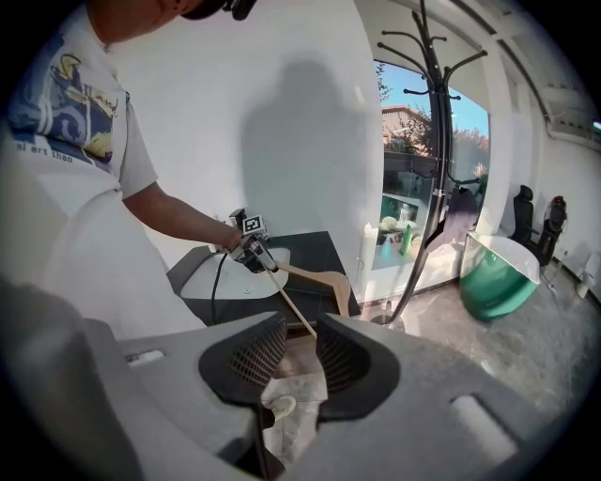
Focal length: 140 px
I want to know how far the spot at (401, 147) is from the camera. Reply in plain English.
Looks like 29.2 in.
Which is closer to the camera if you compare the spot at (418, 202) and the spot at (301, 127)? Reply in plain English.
It looks like the spot at (301, 127) is nearer.
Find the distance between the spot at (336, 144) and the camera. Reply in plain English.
It's 20.3 in away.
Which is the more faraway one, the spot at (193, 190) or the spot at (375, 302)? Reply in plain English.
The spot at (375, 302) is further away.
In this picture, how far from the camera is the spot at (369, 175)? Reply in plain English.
About 22.8 in.
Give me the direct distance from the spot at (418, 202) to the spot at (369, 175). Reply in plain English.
Looks like 33.3 in.
